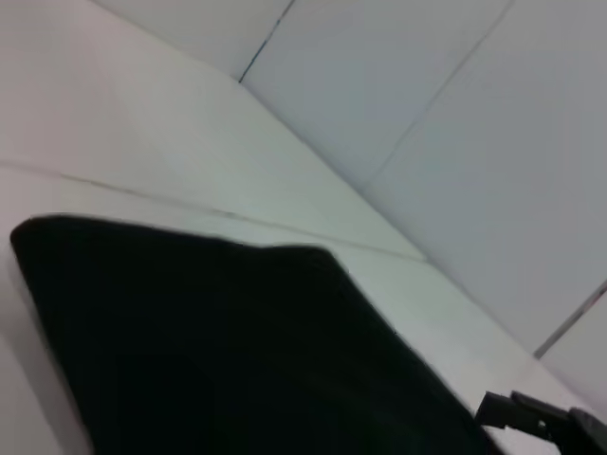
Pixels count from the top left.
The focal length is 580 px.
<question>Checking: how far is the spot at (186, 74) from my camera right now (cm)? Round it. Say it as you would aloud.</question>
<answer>ninety centimetres</answer>
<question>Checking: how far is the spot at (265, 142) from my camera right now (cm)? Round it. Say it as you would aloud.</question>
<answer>eighty-five centimetres</answer>
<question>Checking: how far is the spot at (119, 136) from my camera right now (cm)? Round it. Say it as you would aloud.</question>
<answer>fifty-one centimetres</answer>
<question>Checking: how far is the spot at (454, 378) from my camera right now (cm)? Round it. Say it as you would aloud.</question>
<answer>fifty-three centimetres</answer>
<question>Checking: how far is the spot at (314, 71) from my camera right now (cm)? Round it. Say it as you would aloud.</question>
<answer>one hundred six centimetres</answer>
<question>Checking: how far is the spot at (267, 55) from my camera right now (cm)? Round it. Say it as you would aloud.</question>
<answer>one hundred twelve centimetres</answer>
